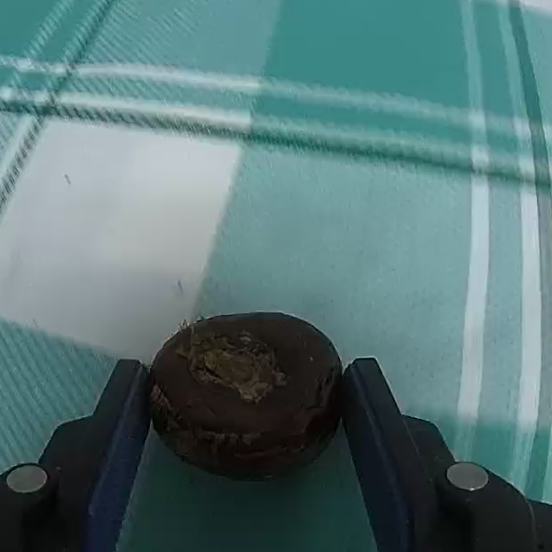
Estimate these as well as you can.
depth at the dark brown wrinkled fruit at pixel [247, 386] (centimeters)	11.1
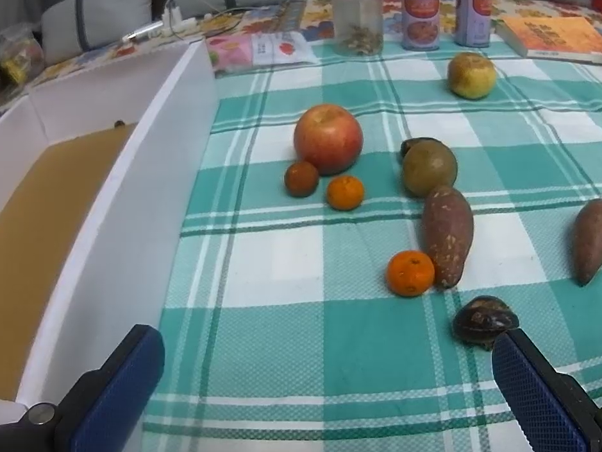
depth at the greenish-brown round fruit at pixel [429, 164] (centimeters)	31.2
